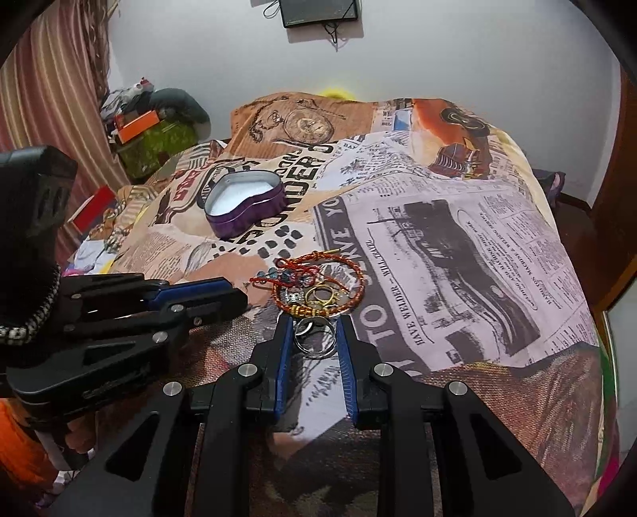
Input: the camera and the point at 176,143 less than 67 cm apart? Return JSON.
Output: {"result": false}
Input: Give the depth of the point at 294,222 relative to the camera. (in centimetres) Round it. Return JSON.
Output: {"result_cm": 21}
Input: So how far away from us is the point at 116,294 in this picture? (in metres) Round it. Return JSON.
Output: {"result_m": 0.12}
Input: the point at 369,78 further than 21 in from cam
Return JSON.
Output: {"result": true}
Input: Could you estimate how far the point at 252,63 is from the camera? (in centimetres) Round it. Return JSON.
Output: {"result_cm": 109}
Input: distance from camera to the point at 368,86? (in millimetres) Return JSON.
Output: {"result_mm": 1084}
